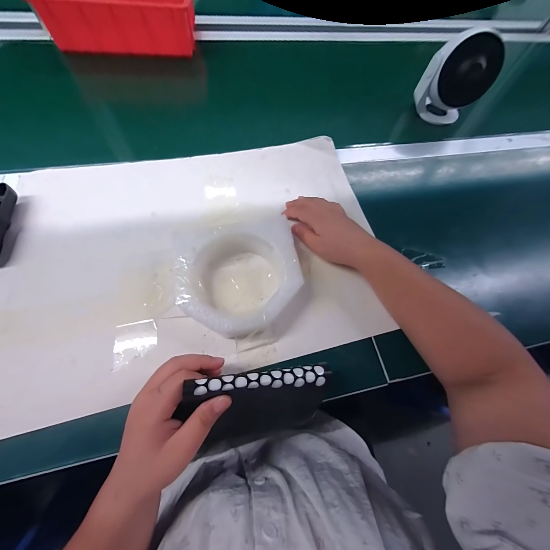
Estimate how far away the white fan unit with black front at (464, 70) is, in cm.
45.5
